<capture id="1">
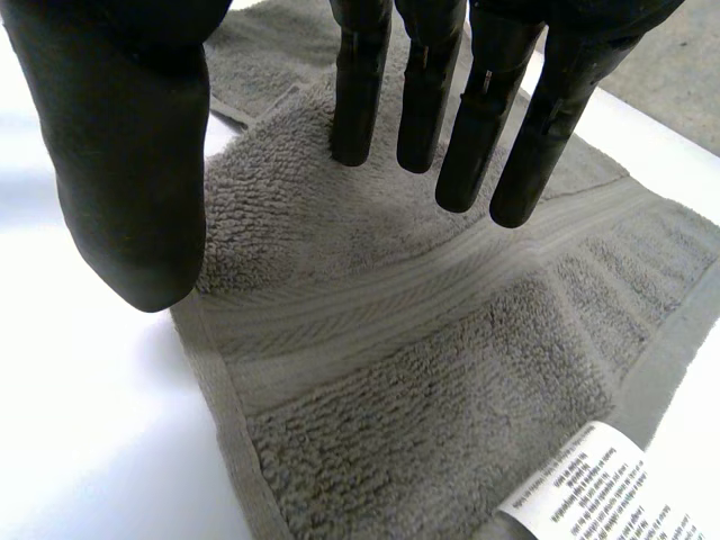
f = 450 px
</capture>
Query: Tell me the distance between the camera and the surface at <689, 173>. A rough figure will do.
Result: 22 in.
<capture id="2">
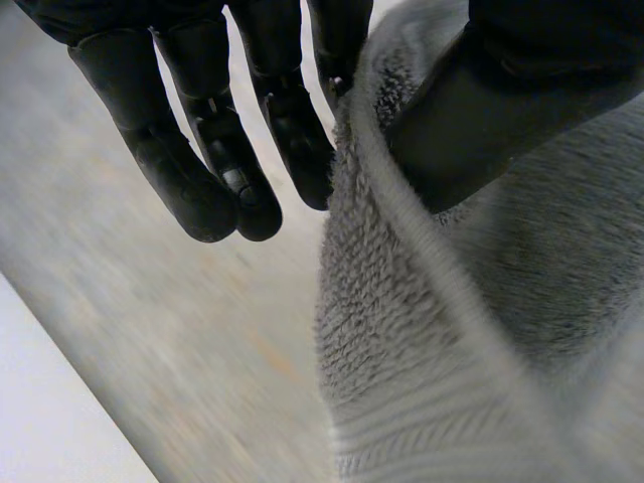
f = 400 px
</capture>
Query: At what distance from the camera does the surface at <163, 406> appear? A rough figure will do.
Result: 22 in.
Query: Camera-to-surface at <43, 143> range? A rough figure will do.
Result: 28 in.
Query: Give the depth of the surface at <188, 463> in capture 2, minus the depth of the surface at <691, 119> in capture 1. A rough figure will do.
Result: -5 in.
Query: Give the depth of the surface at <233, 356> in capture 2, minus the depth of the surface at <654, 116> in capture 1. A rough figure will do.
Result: -5 in.
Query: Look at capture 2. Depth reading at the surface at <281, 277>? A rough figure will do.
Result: 23 in.
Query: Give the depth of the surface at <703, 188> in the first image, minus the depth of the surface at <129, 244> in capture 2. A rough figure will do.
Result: -4 in.
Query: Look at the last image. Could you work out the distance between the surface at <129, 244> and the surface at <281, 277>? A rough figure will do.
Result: 11 in.
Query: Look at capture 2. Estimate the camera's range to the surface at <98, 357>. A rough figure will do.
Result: 24 in.
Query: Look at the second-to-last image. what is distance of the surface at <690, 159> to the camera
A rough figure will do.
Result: 23 in.
